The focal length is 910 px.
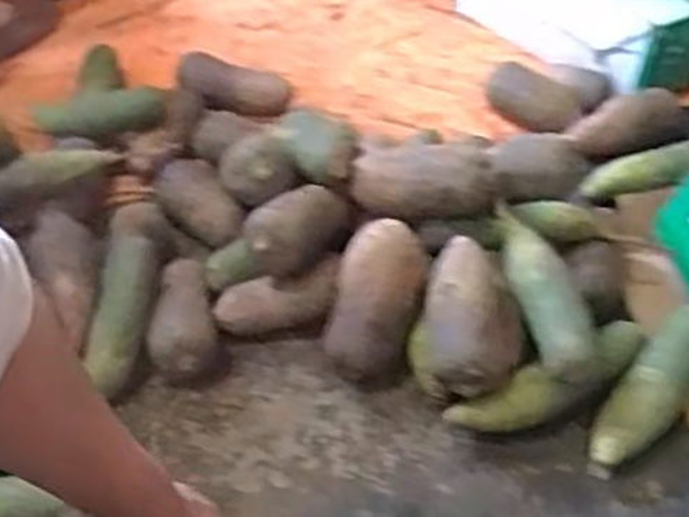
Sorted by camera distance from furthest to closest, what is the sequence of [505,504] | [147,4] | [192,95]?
1. [147,4]
2. [192,95]
3. [505,504]

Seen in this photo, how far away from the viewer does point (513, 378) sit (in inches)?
33.24

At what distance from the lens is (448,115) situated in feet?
3.876

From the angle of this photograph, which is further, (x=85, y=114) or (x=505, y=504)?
(x=85, y=114)

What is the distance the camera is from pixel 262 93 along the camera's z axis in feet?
3.800

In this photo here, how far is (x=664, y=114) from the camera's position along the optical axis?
1.103 m

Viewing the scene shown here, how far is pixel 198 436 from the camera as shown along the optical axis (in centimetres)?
86.3

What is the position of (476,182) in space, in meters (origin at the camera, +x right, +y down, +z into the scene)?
(0.129, -0.074, 0.895)

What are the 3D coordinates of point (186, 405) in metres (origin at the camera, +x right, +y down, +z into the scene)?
(-0.154, 0.144, 0.885)

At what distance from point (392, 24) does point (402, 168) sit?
45.7 centimetres

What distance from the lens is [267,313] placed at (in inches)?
36.14

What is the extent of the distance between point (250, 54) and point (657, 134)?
0.554 metres

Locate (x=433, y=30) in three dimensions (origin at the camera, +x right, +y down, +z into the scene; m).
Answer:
(0.127, -0.325, 1.300)

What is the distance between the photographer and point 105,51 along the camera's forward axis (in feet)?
3.842

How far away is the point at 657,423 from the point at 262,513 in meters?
0.360

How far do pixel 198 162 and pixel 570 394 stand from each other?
1.649 feet

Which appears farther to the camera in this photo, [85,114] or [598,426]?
[85,114]

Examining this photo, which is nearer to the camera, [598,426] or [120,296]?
[598,426]

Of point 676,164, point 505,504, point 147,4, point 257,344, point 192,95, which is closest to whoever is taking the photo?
point 505,504

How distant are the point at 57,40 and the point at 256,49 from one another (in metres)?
0.282

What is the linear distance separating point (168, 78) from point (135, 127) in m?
0.153

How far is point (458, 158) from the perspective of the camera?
0.911 meters

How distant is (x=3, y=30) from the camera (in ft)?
4.021
